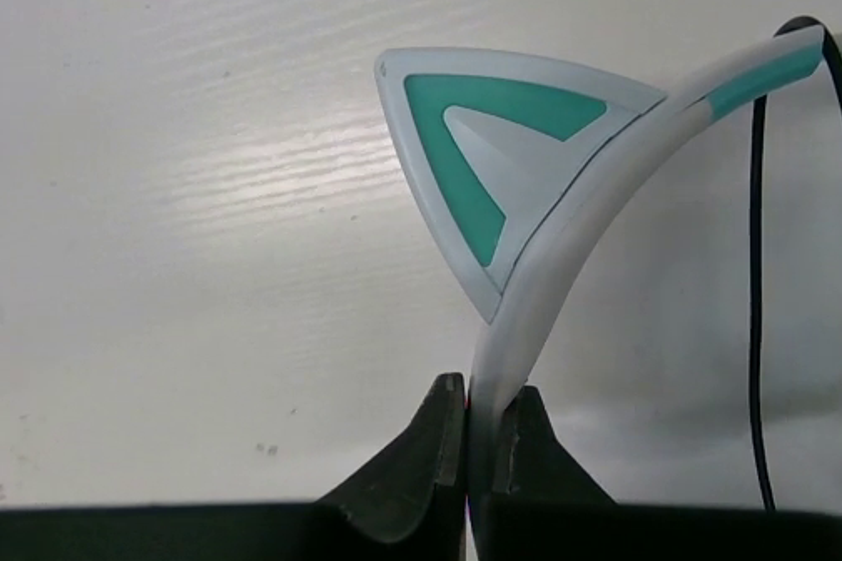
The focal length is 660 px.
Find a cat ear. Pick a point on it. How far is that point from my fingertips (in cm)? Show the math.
Where the fingertips would meet: at (491, 395), depth ≈ 14.9 cm
Cat ear: at (497, 131), depth ≈ 12.0 cm
Forward = object depth − fingertip depth = 12.0 − 14.9 = -2.9 cm
Right of the fingertips ≈ 0.2 cm
Down from the fingertips ≈ -5.1 cm
Total distance = √(forward² + right² + down²) = √((-2.9)² + 0.2² + (-5.1)²) = 5.9 cm
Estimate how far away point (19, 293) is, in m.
0.250
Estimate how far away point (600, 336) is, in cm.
24.8
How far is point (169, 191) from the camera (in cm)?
23.9
